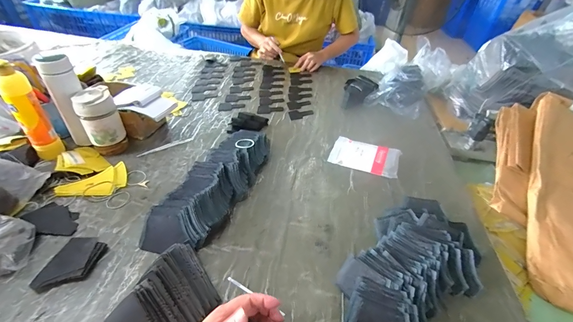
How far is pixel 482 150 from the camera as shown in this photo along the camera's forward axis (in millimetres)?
798

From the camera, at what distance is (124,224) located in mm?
561

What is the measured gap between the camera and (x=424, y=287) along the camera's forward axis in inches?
16.94

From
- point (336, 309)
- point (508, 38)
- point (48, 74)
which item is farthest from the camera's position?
point (508, 38)

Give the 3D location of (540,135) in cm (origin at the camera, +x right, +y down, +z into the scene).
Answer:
(60.9, -6.1, 66.9)

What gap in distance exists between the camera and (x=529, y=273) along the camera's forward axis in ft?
1.79

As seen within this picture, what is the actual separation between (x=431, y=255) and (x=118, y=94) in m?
0.86

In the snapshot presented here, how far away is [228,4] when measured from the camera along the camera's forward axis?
2230mm

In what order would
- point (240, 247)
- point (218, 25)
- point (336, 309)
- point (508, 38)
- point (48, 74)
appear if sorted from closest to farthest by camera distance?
point (336, 309)
point (240, 247)
point (48, 74)
point (508, 38)
point (218, 25)

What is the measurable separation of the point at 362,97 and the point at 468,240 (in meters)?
0.57

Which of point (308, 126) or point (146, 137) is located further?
point (308, 126)

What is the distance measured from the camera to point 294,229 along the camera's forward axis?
0.57m

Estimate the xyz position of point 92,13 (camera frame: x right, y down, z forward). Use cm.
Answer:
(-150.7, -114.3, 215.9)

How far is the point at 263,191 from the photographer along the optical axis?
0.66 m

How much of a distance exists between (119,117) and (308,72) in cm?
71.1

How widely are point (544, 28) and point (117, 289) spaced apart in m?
1.02

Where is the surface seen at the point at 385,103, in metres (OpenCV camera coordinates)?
(0.331, -0.191, 0.929)

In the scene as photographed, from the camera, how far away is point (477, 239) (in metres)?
0.56

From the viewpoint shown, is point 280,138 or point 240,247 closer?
point 240,247

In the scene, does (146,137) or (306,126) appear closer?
(146,137)

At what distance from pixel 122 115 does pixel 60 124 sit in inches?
6.64

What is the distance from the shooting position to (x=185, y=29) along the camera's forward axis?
194.5 centimetres

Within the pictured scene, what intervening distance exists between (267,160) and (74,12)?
2387 mm
